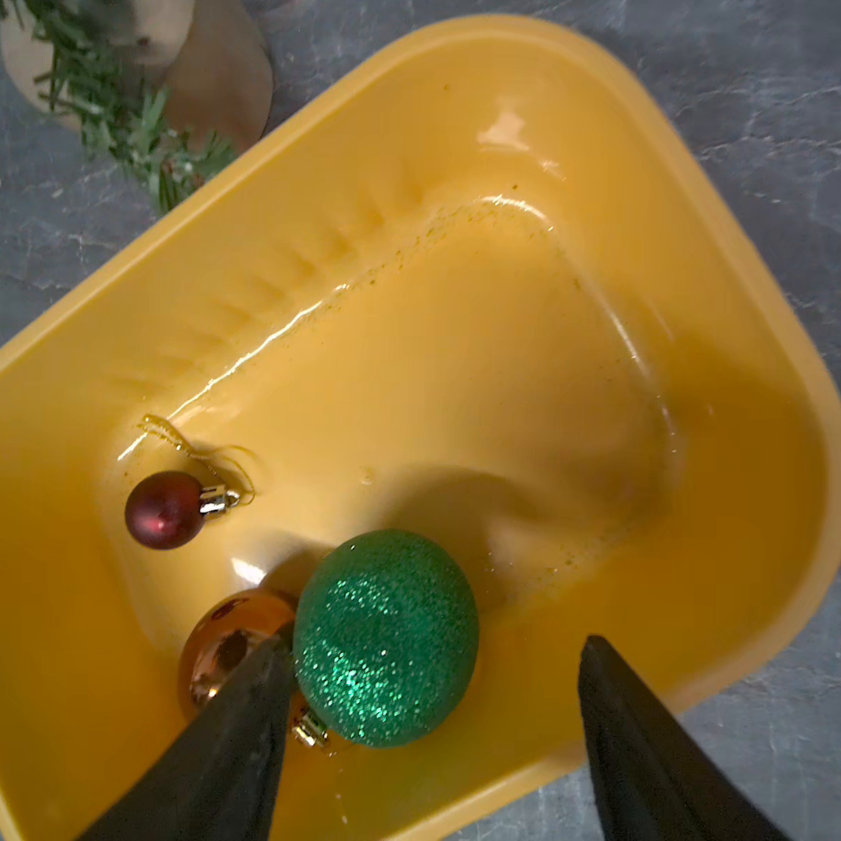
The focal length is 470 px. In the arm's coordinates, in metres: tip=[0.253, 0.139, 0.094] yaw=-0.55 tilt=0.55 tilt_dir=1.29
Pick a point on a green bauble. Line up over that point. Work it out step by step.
Green bauble: at (388, 620)
Going straight down, the gripper lands at: (465, 601)
Offset right in the picture ≈ -0.020 m
Offset up in the picture ≈ -0.003 m
Picture right, in the arm's axes = (cos(yaw), sin(yaw)) = (cos(-0.55), sin(-0.55)) = (0.853, -0.523)
Picture up, in the arm's axes = (-sin(yaw), cos(yaw)) = (0.523, 0.853)
Move = offset right × picture right + offset up × picture up = -0.020 × (0.853, -0.523) + (-0.003) × (0.523, 0.853) = (-0.019, 0.008) m
New position = tip + move = (0.253, 0.139) + (-0.019, 0.008) = (0.234, 0.147) m
Length of the move = √((-0.019)² + 0.008²) = 0.021 m
Lined up before the move (within 0.02 m)? 0.021 ≥ 0.02, so no
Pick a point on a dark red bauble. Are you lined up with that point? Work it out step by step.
Dark red bauble: at (164, 518)
Going straight down, the gripper lands at: (465, 601)
Offset right in the picture ≈ -0.114 m
Offset up in the picture ≈ 0.017 m
Picture right, in the arm's axes = (cos(yaw), sin(yaw)) = (cos(-0.55), sin(-0.55)) = (0.853, -0.523)
Picture up, in the arm's axes = (-sin(yaw), cos(yaw)) = (0.523, 0.853)
Move = offset right × picture right + offset up × picture up = -0.114 × (0.853, -0.523) + 0.017 × (0.523, 0.853) = (-0.088, 0.074) m
New position = tip + move = (0.253, 0.139) + (-0.088, 0.074) = (0.165, 0.213) m
Length of the move = √((-0.088)² + 0.074²) = 0.115 m
Lined up (within 0.02 m)? 0.115 ≥ 0.02, so no
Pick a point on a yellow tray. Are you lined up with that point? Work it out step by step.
Yellow tray: at (463, 305)
Going straight down, the gripper lands at: (465, 601)
Offset right in the picture ≈ -0.004 m
Offset up in the picture ≈ 0.093 m
Picture right, in the arm's axes = (cos(yaw), sin(yaw)) = (cos(-0.55), sin(-0.55)) = (0.853, -0.523)
Picture up, in the arm's axes = (-sin(yaw), cos(yaw)) = (0.523, 0.853)
Move = offset right × picture right + offset up × picture up = -0.004 × (0.853, -0.523) + 0.093 × (0.523, 0.853) = (0.045, 0.081) m
New position = tip + move = (0.253, 0.139) + (0.045, 0.081) = (0.298, 0.220) m
Length of the move = √(0.045² + 0.081²) = 0.093 m
Lined up (within 0.02 m)? 0.093 ≥ 0.02, so no
